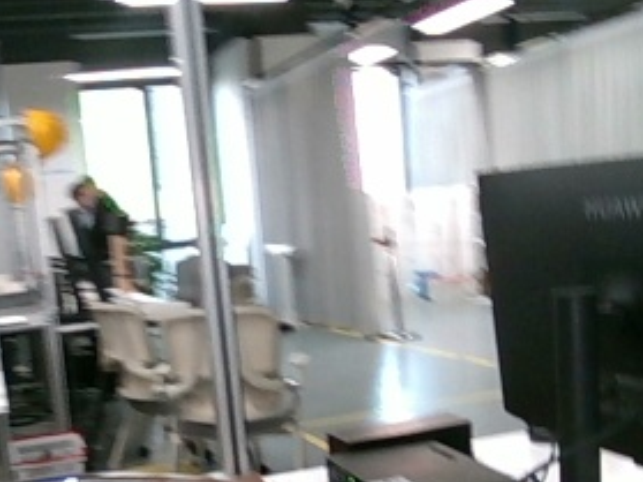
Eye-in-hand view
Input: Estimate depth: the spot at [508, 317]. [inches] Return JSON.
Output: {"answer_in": 45.2}
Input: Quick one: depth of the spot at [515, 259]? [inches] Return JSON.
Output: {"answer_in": 43.8}
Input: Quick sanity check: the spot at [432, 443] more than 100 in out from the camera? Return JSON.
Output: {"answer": false}
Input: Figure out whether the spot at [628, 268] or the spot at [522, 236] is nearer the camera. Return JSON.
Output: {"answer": "spot at [628, 268]"}
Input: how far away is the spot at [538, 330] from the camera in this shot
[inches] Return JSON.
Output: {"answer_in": 42.6}
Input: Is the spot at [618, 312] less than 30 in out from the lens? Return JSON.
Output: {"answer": false}
